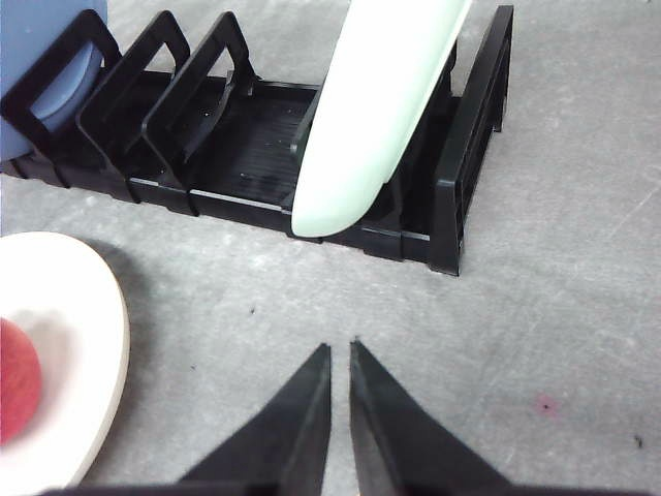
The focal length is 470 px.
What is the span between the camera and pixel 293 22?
413 mm

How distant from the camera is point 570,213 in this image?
10.18 inches

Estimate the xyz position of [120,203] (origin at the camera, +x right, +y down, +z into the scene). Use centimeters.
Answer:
(-16.0, -3.2, 34.4)

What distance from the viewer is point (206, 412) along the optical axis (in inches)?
9.68

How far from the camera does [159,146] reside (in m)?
0.268

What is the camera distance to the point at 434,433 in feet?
0.263

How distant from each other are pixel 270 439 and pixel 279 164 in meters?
0.260

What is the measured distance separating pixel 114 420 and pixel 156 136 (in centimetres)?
15.8

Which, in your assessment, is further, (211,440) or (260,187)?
(260,187)

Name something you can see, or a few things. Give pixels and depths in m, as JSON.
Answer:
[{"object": "pomegranate", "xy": [16, 393], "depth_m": 0.239}, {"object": "white plate", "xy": [88, 342], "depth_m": 0.278}]

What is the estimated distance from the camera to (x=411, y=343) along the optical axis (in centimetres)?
24.0

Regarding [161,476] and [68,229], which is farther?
[68,229]

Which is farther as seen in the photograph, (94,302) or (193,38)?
(193,38)

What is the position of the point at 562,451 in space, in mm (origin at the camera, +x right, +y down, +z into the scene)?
(96, 88, 201)

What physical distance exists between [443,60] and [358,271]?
0.458 ft

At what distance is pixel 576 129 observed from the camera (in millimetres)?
287

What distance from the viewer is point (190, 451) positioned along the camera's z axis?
23.7cm

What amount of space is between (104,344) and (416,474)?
0.242 m
